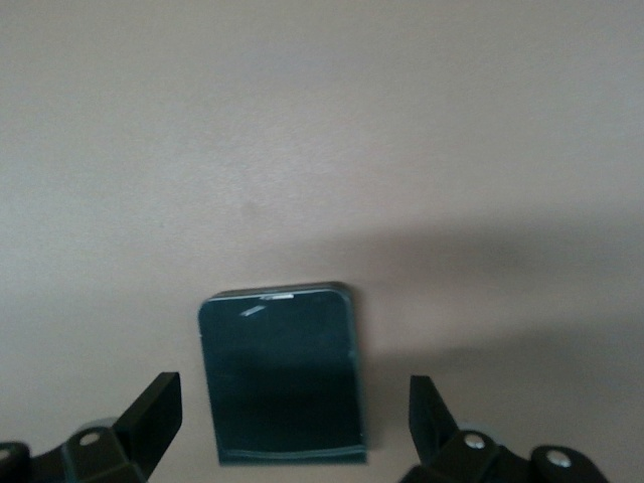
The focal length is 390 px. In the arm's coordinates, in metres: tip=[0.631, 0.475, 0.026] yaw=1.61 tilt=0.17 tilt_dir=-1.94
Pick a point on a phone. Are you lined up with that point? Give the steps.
Phone: at (283, 375)
Going straight down, the gripper lands at: (306, 370)
Error right in the picture ≈ -0.011 m
Error up in the picture ≈ -0.004 m
Picture right, in the arm's axes = (cos(yaw), sin(yaw)) = (cos(1.61), sin(1.61)) = (-0.039, 0.999)
Picture up, in the arm's axes = (-sin(yaw), cos(yaw)) = (-0.999, -0.039)
Move = error right × picture right + error up × picture up = -0.011 × (-0.039, 0.999) + (-0.004) × (-0.999, -0.039) = (0.004, -0.011) m
New position = tip + move = (0.631, 0.475) + (0.004, -0.011) = (0.635, 0.464) m
Distance to move = √(0.004² + (-0.011)²) = 0.012 m
Lined up (within 0.02 m)? 0.012 < 0.02, so yes
